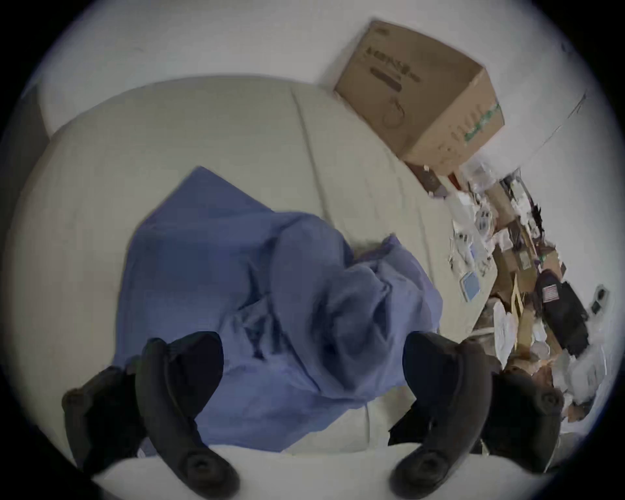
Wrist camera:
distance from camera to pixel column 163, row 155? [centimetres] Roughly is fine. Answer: Approximately 24 cm
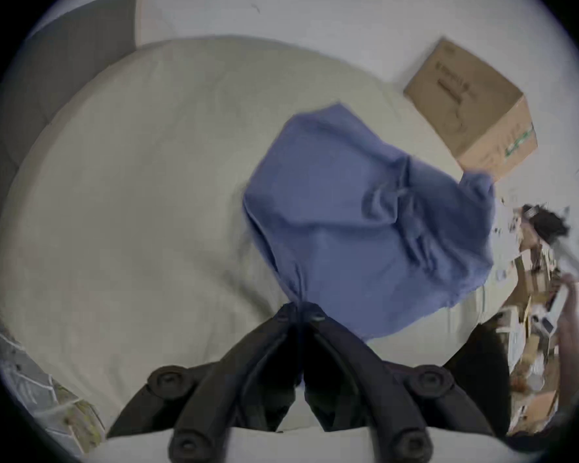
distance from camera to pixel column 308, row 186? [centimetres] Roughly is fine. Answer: Approximately 21 cm
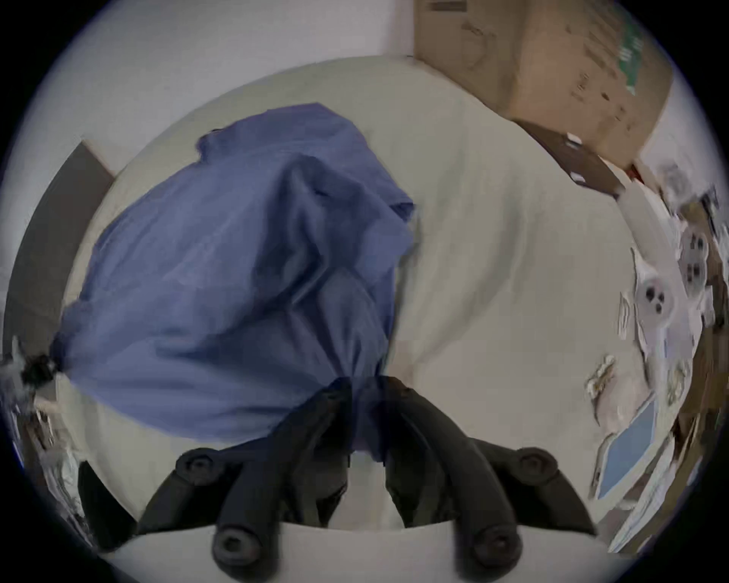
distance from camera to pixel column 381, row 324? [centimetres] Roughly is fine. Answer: Approximately 13 cm
